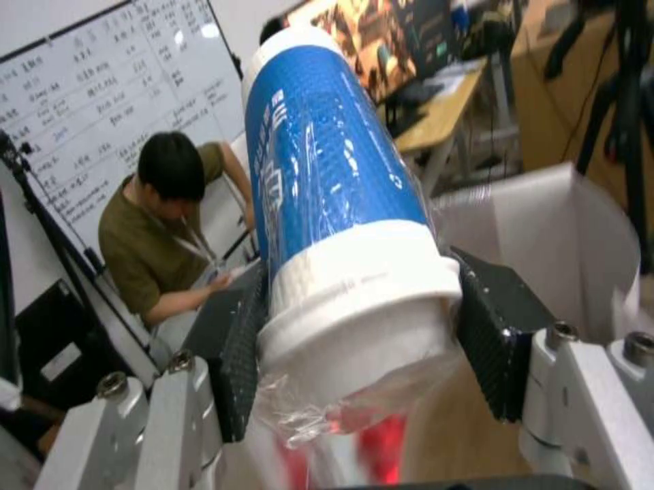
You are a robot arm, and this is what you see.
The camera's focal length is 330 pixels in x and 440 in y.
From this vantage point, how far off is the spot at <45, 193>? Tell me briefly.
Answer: Depth: 167.4 centimeters.
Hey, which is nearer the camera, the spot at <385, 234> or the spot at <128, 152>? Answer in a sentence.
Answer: I'd say the spot at <385, 234>.
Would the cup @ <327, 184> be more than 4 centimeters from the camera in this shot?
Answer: yes
